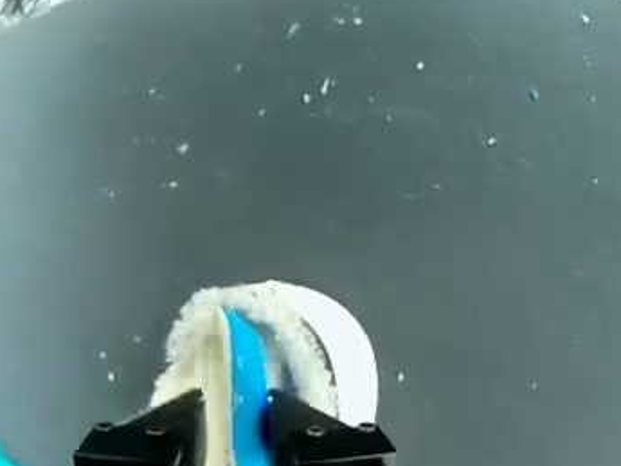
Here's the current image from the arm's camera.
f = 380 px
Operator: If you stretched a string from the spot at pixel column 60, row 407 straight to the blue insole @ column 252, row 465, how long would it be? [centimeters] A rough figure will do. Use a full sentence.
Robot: The direct distance between the spot at pixel column 60, row 407 and the blue insole @ column 252, row 465 works out to 18 centimetres.
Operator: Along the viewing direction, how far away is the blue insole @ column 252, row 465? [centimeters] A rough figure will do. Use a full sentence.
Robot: The camera is separated from the blue insole @ column 252, row 465 by 9 centimetres.
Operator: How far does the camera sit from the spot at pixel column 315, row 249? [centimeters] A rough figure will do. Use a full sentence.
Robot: Measured from the camera, the spot at pixel column 315, row 249 is 16 centimetres away.
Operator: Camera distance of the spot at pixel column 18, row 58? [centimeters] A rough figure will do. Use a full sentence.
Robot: The spot at pixel column 18, row 58 appears at a camera distance of 24 centimetres.
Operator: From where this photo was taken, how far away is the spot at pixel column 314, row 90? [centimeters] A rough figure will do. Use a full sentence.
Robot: The spot at pixel column 314, row 90 has a depth from the camera of 17 centimetres.
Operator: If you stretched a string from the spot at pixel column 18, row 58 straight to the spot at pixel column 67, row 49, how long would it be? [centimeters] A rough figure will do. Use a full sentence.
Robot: The distance of the spot at pixel column 18, row 58 from the spot at pixel column 67, row 49 is about 8 centimetres.
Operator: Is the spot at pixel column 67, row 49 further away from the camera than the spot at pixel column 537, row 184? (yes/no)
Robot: Yes
